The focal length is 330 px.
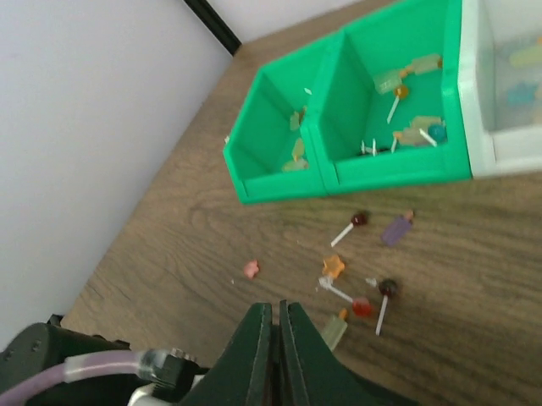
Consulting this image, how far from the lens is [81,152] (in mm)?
645

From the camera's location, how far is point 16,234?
23.28 inches

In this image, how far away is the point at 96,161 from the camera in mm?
665

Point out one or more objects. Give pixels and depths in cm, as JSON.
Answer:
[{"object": "green bins", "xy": [356, 110], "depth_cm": 35.1}]

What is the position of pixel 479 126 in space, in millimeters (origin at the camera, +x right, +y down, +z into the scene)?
(141, -51, 220)

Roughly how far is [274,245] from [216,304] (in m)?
0.10

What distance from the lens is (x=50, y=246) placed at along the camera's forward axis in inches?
24.78

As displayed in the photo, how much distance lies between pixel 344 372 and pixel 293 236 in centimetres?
29.8

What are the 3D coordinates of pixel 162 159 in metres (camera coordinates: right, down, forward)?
(-0.245, -0.100, 0.756)

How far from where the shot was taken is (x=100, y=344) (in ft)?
0.65

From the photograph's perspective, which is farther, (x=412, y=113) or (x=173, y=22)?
(x=173, y=22)

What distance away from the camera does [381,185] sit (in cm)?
28.1

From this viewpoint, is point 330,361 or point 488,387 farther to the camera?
point 488,387

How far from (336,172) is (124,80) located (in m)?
0.57

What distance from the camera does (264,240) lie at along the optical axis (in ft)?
1.24

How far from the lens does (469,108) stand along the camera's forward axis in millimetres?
220

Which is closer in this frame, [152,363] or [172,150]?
[152,363]

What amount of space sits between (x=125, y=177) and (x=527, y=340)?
0.70 meters
